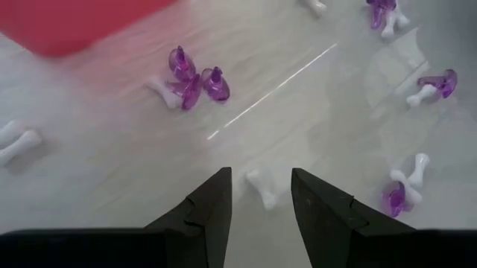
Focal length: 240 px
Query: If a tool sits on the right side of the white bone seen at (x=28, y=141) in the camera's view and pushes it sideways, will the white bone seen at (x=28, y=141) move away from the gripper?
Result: yes
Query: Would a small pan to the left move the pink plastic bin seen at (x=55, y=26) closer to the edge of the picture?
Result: no
